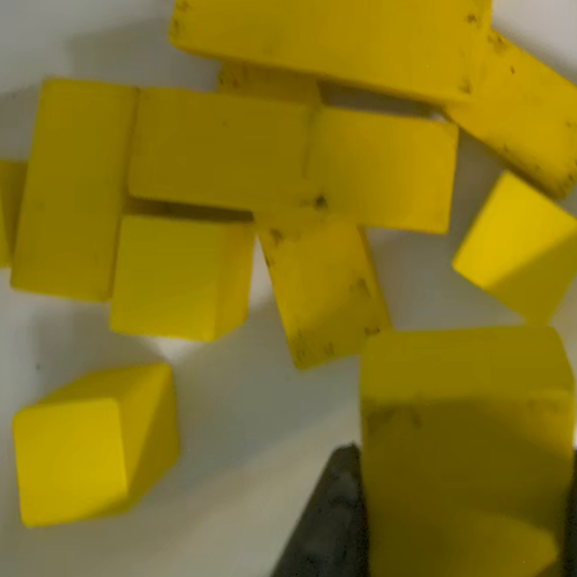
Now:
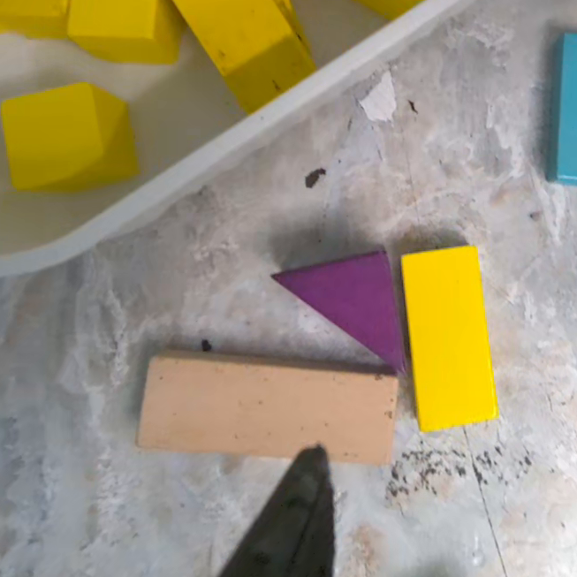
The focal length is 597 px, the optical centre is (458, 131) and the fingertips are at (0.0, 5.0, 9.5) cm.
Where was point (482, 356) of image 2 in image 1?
out of view
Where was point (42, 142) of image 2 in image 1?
[53, 477]
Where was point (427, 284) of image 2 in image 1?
out of view
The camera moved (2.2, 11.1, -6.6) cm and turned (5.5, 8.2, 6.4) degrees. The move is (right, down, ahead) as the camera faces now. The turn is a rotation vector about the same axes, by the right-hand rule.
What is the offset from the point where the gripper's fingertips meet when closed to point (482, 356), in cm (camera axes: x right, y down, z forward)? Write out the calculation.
Match in image 1: out of view, so can't triangulate
Estimated depth ≈ 22.5 cm
Right of the camera ≈ 0.9 cm
Down from the camera ≈ 8.0 cm
Offset = (right, down, depth) − fingertips = (0.9, 8.0, 22.5) − (0.0, 5.0, 9.5) = (0.9, 3.0, 13.0) cm
If I closed now, would that point be between the fingertips? no
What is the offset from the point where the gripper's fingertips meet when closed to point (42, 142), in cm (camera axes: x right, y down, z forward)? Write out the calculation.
Match in image 1: (53, 477)
Lens distortion: small
Corrected for the turn = (53, 477) rotated by (-5.5, -8.2, -6.4) degrees = (-68, 666)
Parallax in y = 666 − 142 = 524 px
Pixels from centre = 666 − 131 = 535 px
Depth = (focal length × move down − pixels from centre × move ahead) ÷ parallax = (597 × 11.1 − 535 × (-6.6)) ÷ 524 = (6626.7 − (-3531)) ÷ 524 = 10157.7 ÷ 524 = 19.4 cm
Right of the camera = (x − centre x) × depth ÷ focal length = (42 − 458) × 19.4 ÷ 597 = -13.5 cm
Down from the camera = (y − centre y) × depth ÷ focal length = (142 − 131) × 19.4 ÷ 597 = 0.4 cm
Offset = (right, down, depth) − fingertips = (-13.5, 0.4, 19.4) − (0.0, 5.0, 9.5) = (-13.5, -4.6, 9.9) cm
If I closed now, would that point be between the fingertips? no
